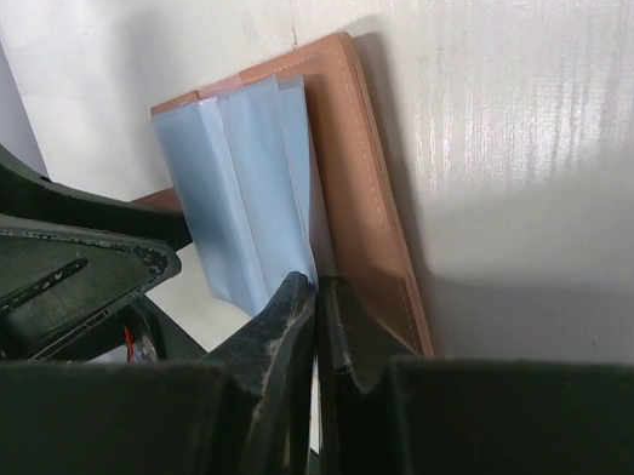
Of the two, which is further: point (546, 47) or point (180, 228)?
point (180, 228)

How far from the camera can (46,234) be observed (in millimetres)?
190

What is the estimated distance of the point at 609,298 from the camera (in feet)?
0.299

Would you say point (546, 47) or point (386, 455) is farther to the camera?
point (546, 47)

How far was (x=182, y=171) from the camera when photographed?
220mm

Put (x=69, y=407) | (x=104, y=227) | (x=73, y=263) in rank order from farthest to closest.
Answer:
(x=104, y=227)
(x=73, y=263)
(x=69, y=407)

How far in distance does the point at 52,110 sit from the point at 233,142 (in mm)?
370

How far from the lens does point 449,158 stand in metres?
0.109

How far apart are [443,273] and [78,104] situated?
1.114 ft

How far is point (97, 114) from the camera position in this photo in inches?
12.92

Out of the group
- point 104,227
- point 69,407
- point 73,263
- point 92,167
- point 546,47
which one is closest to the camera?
point 69,407

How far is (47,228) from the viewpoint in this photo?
19.0 centimetres

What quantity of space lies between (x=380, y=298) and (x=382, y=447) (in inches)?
3.97

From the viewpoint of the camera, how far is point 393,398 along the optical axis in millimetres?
32

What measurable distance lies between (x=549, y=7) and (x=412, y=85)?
35mm

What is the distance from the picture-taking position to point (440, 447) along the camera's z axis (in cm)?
3.0

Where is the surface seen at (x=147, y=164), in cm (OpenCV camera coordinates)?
(-10.0, -4.3, 28.1)

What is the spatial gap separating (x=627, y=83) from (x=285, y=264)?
0.109 meters

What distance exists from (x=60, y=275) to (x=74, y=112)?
238mm

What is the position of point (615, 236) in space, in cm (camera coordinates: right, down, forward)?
(5.5, 0.0, 8.6)

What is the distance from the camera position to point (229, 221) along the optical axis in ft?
0.630

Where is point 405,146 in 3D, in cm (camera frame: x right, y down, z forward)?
(2.2, -2.3, 11.8)

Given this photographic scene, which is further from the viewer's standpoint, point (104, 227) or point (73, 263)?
point (104, 227)
